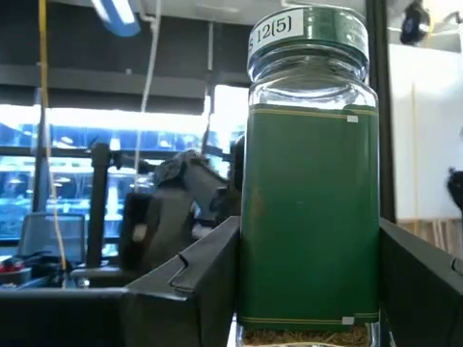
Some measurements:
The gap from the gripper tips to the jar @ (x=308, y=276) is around 2 cm.
